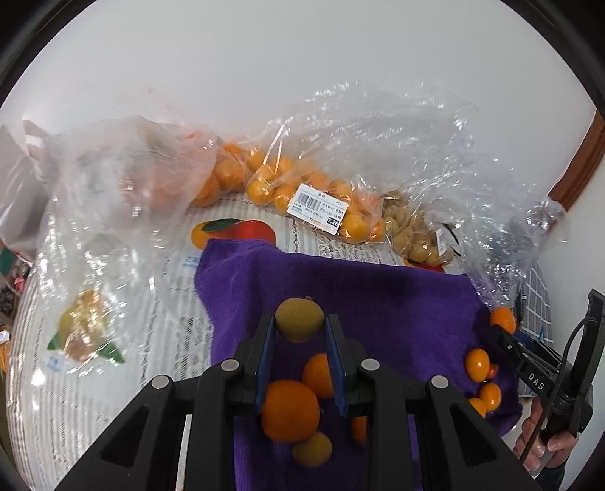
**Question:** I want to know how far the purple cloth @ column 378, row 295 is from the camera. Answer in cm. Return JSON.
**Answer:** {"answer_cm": 21.2}

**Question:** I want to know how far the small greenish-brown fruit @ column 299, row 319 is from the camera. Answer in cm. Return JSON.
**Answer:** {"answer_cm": 11.4}

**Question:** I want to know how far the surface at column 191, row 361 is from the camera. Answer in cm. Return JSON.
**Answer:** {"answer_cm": 14.7}

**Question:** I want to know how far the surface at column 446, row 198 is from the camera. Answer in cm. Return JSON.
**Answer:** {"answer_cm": 23.9}

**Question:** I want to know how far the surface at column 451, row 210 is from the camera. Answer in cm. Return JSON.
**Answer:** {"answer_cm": 23.6}

